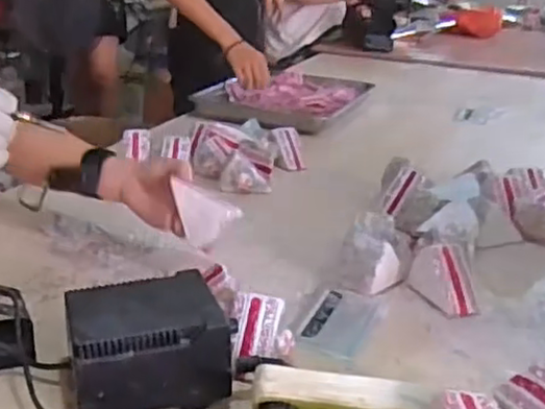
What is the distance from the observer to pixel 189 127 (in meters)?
1.458

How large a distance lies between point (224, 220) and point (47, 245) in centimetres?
29.1

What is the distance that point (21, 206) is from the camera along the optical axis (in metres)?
1.088

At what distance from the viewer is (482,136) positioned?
6.198ft

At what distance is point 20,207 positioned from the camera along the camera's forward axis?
1.091m

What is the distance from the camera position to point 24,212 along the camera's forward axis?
108.8 centimetres

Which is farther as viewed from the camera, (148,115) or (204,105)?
(148,115)

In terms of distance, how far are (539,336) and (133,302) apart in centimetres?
48.8

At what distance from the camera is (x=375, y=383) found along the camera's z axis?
623 millimetres

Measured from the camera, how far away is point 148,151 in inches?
52.45

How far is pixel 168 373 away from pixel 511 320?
1.534 feet

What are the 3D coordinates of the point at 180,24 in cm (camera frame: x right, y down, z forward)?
(-25.9, -50.7, 199.4)

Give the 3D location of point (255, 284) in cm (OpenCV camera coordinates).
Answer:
(-2.2, 10.3, 92.5)

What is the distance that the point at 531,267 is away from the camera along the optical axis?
107.1 centimetres

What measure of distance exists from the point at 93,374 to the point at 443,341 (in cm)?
40.7

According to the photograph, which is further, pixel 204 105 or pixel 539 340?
pixel 204 105

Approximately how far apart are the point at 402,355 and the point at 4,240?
0.571 meters

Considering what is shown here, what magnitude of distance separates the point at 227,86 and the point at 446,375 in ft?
4.179

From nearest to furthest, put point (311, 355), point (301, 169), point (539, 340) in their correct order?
point (311, 355) → point (539, 340) → point (301, 169)

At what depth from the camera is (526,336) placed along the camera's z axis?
0.872 m

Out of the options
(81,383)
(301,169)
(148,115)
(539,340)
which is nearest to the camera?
(81,383)

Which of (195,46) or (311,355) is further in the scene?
(195,46)

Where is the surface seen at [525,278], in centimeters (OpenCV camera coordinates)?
(34.5, 10.1, 103.8)
